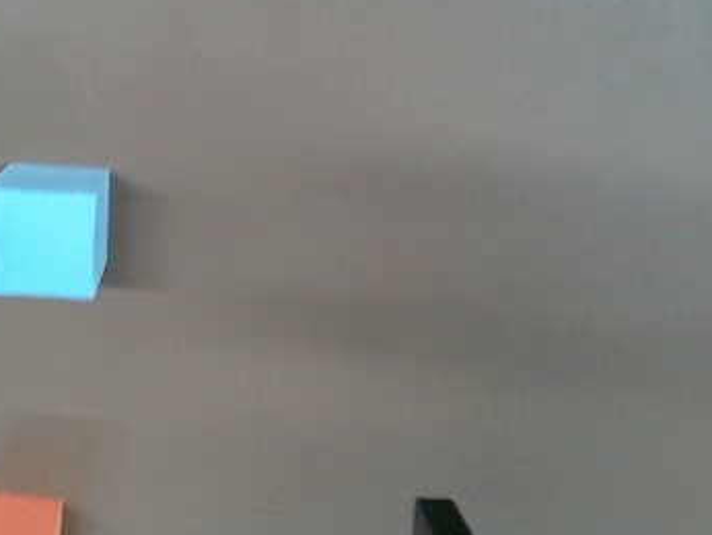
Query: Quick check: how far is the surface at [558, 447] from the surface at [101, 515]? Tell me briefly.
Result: Somewhere around 32 centimetres.
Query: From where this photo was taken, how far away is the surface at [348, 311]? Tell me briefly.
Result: About 52 centimetres from the camera.
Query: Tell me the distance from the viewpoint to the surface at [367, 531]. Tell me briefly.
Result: Close to 58 centimetres.
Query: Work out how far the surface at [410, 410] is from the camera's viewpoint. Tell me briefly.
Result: It's 55 centimetres away.
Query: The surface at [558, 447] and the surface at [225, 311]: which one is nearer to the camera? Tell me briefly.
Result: That's the surface at [225, 311].
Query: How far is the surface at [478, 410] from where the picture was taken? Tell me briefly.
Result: 56 centimetres or so.
